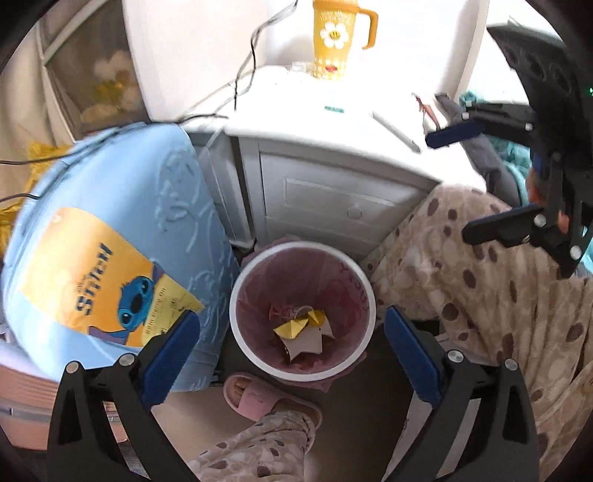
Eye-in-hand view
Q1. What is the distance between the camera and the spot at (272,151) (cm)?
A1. 36.0 cm

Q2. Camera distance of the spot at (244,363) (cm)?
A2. 55.3 cm

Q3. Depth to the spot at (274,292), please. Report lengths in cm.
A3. 54.8 cm

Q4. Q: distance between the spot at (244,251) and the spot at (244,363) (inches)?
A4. 13.1 in

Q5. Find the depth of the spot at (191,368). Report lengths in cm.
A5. 35.4 cm

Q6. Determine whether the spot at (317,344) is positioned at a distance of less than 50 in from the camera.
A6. yes

